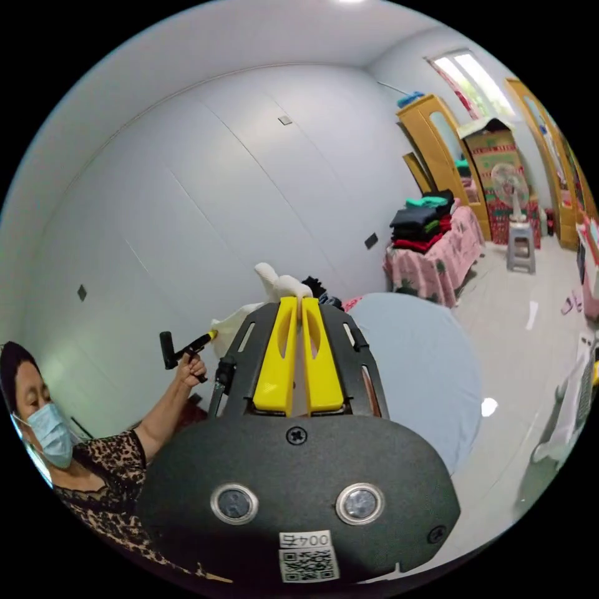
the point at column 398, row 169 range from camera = 153.9 cm
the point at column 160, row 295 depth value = 108.5 cm
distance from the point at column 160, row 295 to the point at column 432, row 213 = 236.0 cm
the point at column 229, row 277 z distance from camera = 126.4 cm
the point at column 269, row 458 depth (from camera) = 3.9 cm
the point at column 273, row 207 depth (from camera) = 124.2 cm
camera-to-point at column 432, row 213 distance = 115.9 cm
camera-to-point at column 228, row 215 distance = 114.0 cm
